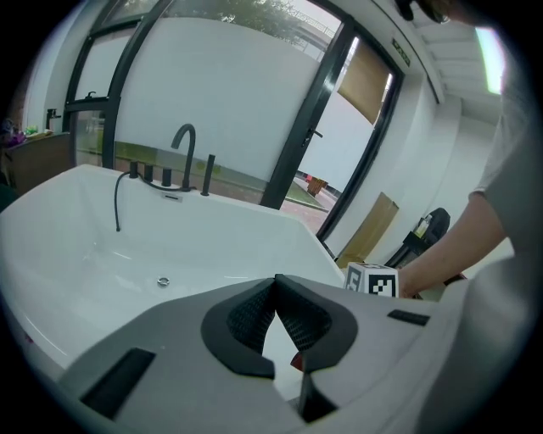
For this image, determine the depth of the spot at x=232, y=269. Measure in centimetres. Roughly is fine.
about 69 centimeters

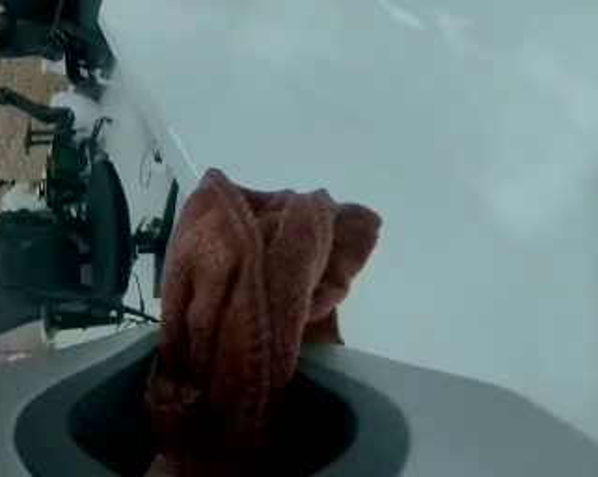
For this image, determine the depth of the rust-red cloth at x=254, y=267. Measure in centimetres. Roughly is fine.
about 8 centimeters

